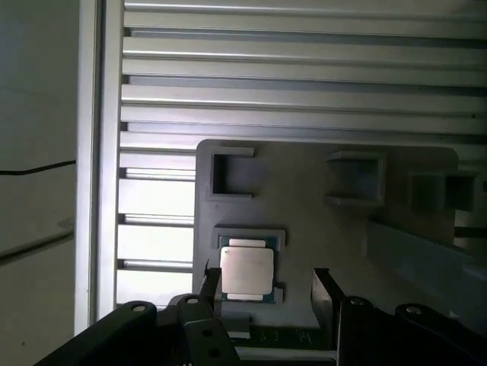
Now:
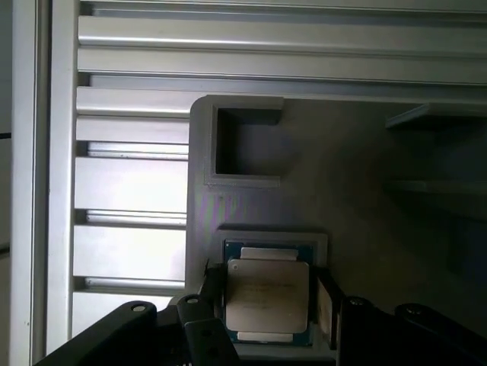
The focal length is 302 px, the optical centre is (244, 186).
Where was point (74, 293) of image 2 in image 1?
[117, 271]
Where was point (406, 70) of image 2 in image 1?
[341, 120]
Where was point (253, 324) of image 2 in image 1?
[237, 288]
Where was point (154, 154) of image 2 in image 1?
[172, 176]
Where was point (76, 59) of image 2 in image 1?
[120, 112]
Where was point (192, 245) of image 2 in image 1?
[198, 239]
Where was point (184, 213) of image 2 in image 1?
[192, 216]
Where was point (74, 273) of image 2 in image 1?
[118, 257]
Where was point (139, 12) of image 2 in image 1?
[162, 81]
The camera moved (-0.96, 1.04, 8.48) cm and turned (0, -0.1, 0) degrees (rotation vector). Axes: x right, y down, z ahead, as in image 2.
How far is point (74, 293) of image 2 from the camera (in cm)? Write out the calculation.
In image 1: (117, 271)
Lens distortion: small
With the camera's turn undone = (117, 271) rotated by (0, 0.1, 0) degrees = (118, 271)
Shift in x = 118 - 74 = 44 px
Pixels from centre = 118 - 244 = -126 px
Depth = (focal length · move right - pixels from centre · move ahead) / shift = (302 · (-0.96) - (-126) · 8.48) / 44 = (-289.92 - (-1068.48)) / 44 = 778.56 / 44 = 17.7 cm
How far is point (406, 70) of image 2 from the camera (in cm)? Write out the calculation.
In image 1: (341, 120)
Lens distortion: small
With the camera's turn undone = (341, 120) rotated by (0, 0.1, 0) degrees = (342, 120)
Shift in x = 342 - 406 = -64 px
Pixels from centre = 342 - 244 = 98 px
Depth = (focal length · move right - pixels from centre · move ahead) / shift = (302 · (-0.96) - 98 · 8.48) / (-64) = (-289.92 - 831.04) / (-64) = -1120.96 / (-64) = 17.5 cm
